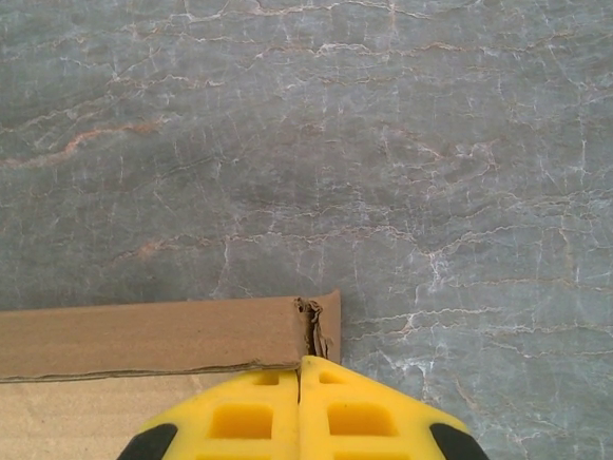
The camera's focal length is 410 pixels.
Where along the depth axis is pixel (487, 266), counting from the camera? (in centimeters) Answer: It's about 28.0 centimeters away.
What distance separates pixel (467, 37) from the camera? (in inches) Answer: It's 12.3 inches away.
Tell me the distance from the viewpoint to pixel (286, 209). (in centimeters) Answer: Around 30.2 centimeters.
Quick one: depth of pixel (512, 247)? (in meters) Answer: The depth is 0.281 meters.
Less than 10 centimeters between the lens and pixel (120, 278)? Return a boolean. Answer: False
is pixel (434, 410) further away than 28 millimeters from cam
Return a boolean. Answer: True
